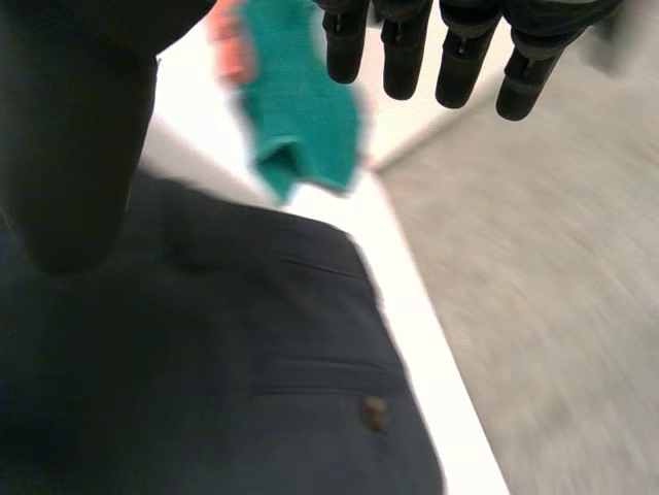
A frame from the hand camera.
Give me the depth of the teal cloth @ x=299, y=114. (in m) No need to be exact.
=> Approximately 0.50 m.
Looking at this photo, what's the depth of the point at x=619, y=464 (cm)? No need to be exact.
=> Approximately 50 cm.
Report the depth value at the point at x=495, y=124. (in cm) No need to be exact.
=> Approximately 81 cm.
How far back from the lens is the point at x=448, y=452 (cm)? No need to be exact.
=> Approximately 45 cm.
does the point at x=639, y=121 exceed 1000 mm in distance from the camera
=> No.
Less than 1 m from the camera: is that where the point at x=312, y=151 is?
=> Yes.
